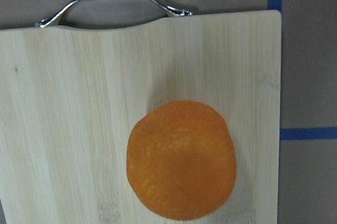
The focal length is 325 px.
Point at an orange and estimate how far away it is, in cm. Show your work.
Pixel: (182, 160)
Endpoints: (126, 160), (235, 160)
Span in the image = 235 − 126 = 109 px
Physical span ≈ 6.6 cm
Distance = focal length × physical span / span in the image = 325 × 6.6 / 109 = 19.7 cm
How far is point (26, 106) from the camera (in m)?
0.262
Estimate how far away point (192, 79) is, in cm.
23.8
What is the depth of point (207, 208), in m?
0.189
